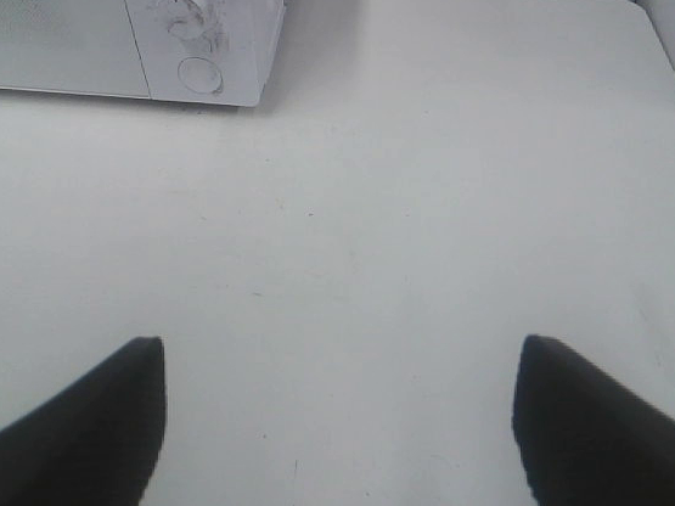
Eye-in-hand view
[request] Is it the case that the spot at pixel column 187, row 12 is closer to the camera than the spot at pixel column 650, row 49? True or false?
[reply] true
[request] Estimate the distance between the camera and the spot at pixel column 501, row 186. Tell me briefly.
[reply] Approximately 0.487 m.
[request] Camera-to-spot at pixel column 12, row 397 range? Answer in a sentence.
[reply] That's 0.374 m.
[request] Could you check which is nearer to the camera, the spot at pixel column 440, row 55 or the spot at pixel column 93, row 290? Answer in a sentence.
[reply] The spot at pixel column 93, row 290 is nearer the lens.
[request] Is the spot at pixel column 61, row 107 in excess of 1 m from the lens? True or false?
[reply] false
